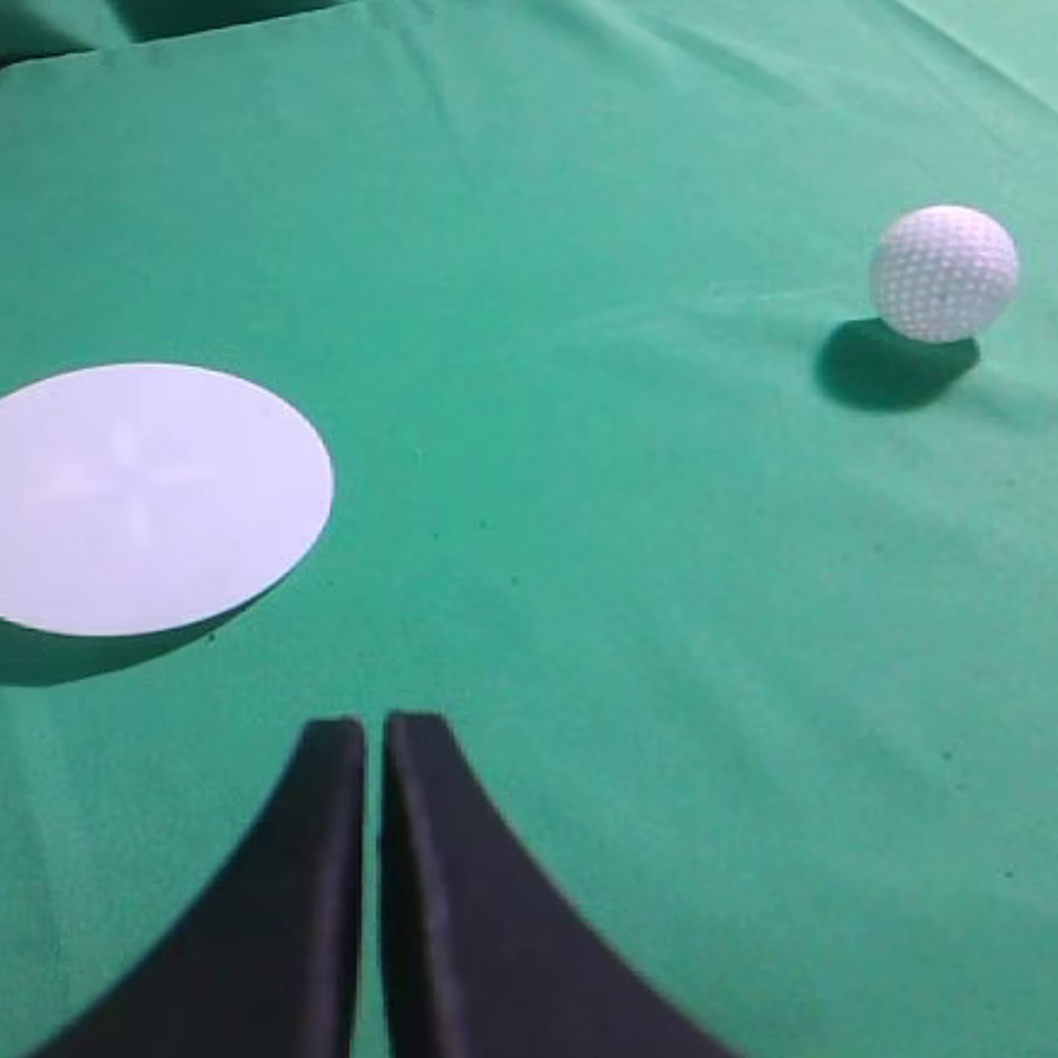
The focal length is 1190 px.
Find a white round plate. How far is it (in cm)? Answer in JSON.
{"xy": [127, 498], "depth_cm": 34.9}
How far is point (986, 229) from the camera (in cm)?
34.3
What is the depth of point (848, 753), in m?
0.260
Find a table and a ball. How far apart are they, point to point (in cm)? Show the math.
Table: pixel (600, 559), depth ≈ 31.4 cm
Ball: pixel (945, 268), depth ≈ 34.1 cm
Gap across the image ≈ 13.0 cm
Depth gap = 34.1 - 31.4 = 2.7 cm
Distance = √(gap across the image² + depth gap²) = √(13.0² + 2.7²) = 13.3 cm
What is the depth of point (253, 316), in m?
0.431
